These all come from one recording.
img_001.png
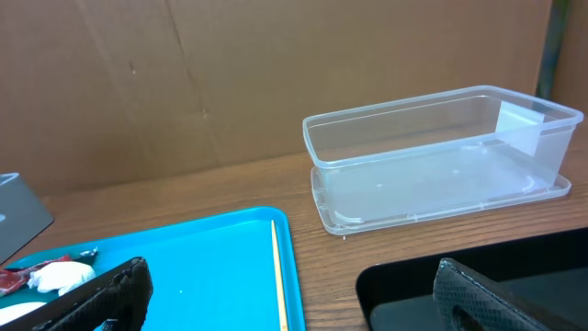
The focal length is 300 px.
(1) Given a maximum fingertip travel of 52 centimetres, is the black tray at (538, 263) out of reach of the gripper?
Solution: No
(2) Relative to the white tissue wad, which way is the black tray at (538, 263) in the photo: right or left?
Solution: Right
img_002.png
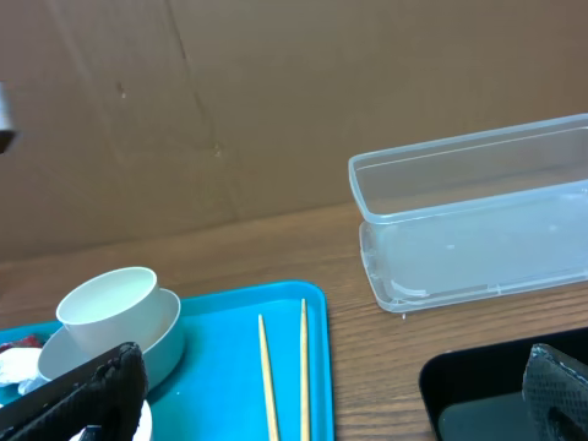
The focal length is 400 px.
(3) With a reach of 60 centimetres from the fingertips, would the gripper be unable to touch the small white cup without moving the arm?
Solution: No
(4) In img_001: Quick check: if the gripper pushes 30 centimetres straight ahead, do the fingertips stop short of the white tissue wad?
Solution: No
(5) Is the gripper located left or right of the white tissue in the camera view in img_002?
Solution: Right
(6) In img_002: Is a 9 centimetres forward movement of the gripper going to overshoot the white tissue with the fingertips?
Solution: No
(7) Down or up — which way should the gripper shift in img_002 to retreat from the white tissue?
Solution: Up
